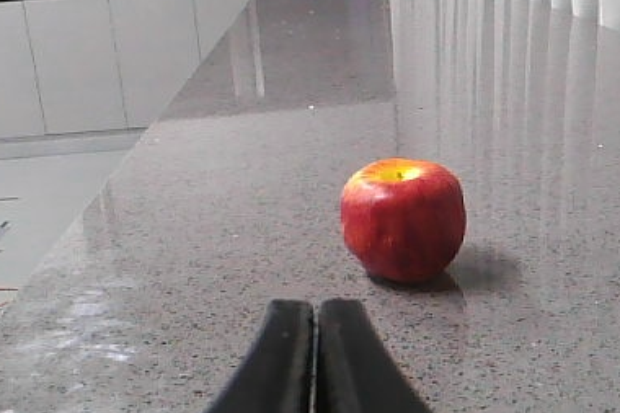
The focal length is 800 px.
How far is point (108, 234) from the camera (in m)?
0.583
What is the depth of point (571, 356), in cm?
37.5
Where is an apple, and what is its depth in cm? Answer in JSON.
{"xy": [403, 216], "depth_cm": 43.4}
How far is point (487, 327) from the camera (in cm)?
40.6
